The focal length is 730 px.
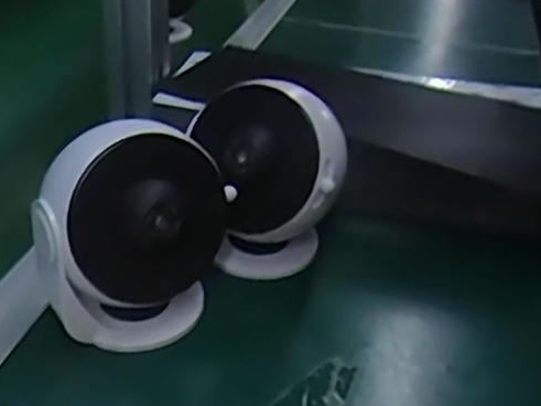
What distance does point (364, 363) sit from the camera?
441mm

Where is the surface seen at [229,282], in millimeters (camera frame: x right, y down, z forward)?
(-28, 54, 495)

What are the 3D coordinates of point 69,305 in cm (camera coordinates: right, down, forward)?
(-11.8, 6.0, 42.9)

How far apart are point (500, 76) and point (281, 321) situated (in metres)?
0.796

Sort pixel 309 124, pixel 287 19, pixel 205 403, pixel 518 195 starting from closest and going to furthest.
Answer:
1. pixel 205 403
2. pixel 309 124
3. pixel 518 195
4. pixel 287 19

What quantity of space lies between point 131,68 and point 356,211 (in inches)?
8.31

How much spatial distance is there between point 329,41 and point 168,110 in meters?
0.557

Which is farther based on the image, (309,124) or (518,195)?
(518,195)

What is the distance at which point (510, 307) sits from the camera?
55.0 centimetres

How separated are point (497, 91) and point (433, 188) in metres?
0.139

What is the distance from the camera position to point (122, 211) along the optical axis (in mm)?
422

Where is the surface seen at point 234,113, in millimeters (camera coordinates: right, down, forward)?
(-24, -59, 474)

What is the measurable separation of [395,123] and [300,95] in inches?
6.72

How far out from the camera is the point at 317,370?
0.434 meters

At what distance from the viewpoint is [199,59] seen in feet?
2.130

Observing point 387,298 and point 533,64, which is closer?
point 387,298

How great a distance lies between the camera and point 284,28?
100.8 cm

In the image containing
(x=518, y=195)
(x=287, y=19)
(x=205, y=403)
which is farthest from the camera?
(x=287, y=19)

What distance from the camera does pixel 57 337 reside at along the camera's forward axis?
426mm

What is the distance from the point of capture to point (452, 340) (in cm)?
46.7

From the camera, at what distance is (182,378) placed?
0.421 metres

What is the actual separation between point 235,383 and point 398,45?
0.706m

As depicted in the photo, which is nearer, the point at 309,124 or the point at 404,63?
the point at 309,124
